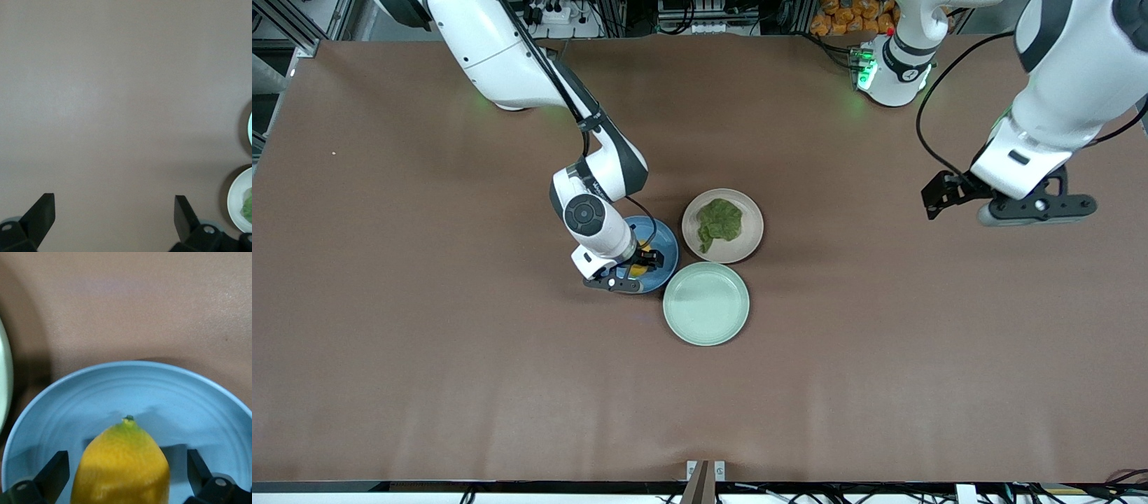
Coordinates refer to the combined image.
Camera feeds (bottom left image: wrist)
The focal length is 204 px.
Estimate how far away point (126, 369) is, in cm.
13.1
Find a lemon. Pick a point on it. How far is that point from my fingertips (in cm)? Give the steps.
Where the fingertips would meet: pixel (128, 452), depth ≈ 16.4 cm
Lemon: pixel (121, 467), depth ≈ 11.1 cm
Forward = object depth − fingertip depth = 11.1 − 16.4 = -5.3 cm
Right of the fingertips ≈ 0.0 cm
Down from the fingertips ≈ -1.1 cm
Total distance = √(forward² + right² + down²) = √((-5.3)² + 0.0² + (-1.1)²) = 5.4 cm
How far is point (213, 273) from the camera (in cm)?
13.4
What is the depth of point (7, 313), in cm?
15.0
